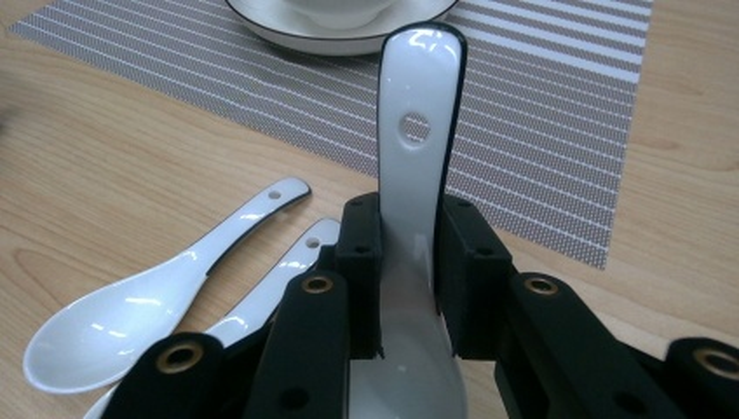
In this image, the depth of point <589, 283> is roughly 18.0 centimeters.
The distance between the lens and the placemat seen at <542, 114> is 24.0 centimeters.
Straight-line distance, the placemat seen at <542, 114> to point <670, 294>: 12.3 centimeters.
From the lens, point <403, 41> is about 7.9 centimeters away.
